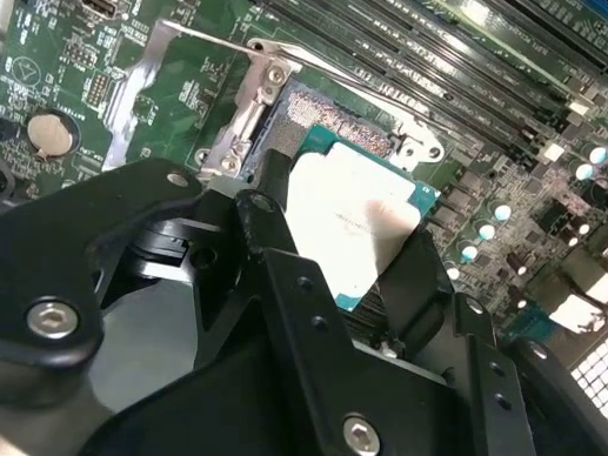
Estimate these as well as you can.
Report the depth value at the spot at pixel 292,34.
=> Around 201 mm.
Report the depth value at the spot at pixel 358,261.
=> Around 151 mm.
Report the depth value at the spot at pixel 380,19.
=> Around 195 mm.
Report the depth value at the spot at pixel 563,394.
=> Around 99 mm.
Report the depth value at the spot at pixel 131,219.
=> Around 87 mm.
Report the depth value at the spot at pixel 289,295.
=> Around 81 mm.
